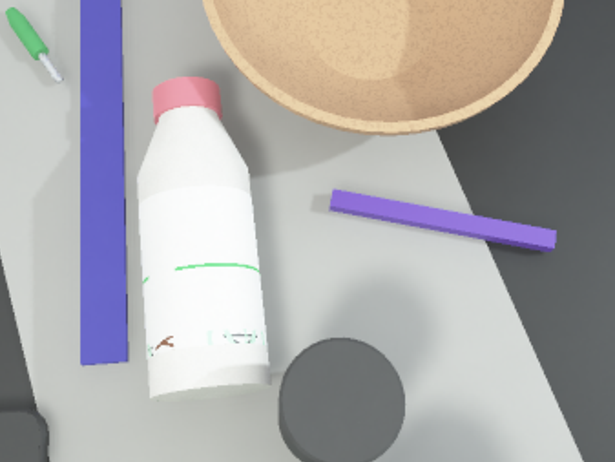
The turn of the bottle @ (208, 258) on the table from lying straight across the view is 83°.
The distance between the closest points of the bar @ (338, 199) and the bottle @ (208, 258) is 37 mm.
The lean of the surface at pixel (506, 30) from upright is 41°.
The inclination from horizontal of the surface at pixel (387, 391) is 0°.
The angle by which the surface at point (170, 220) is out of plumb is 68°.
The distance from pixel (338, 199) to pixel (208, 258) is 76 mm.
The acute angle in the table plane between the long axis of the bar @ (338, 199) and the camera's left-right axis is 11°.
